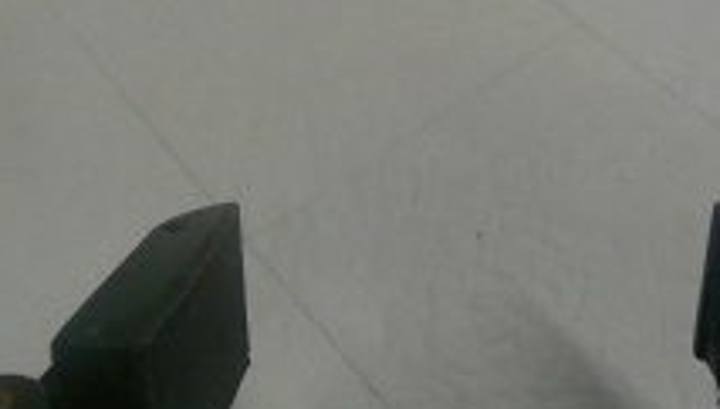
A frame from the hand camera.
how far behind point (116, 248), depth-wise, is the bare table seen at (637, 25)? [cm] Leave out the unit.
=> 3.1
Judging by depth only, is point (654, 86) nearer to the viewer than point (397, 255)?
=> No.
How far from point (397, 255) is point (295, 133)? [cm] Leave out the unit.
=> 3.5
